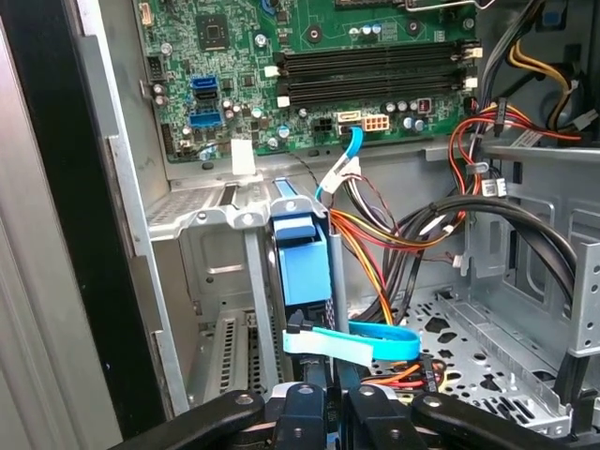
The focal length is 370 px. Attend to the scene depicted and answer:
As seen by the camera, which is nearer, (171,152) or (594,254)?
(594,254)

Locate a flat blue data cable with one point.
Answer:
[361,339]

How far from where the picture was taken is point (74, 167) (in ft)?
0.408

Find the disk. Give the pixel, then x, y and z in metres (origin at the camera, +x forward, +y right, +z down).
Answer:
(306,268), at (0.163, 0.003, 0.017)

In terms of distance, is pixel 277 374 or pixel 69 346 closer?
pixel 277 374

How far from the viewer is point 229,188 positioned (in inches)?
10.05

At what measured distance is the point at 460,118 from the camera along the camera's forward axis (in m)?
0.301

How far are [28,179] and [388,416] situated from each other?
31.3cm

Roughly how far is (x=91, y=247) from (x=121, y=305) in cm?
2.4

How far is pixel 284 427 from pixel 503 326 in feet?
0.863

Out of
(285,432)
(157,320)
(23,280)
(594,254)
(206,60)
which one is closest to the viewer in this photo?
(285,432)

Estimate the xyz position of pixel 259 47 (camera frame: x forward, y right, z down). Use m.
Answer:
(0.268, -0.030, -0.132)

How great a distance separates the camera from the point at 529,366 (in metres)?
0.246

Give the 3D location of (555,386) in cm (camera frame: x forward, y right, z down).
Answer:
(22.2, 15.5, 9.5)

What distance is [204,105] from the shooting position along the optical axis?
0.272 meters

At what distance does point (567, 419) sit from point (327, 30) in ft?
0.934

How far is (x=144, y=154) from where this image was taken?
0.790 ft

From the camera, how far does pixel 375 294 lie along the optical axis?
0.342 m

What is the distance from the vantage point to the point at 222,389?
23.0 cm
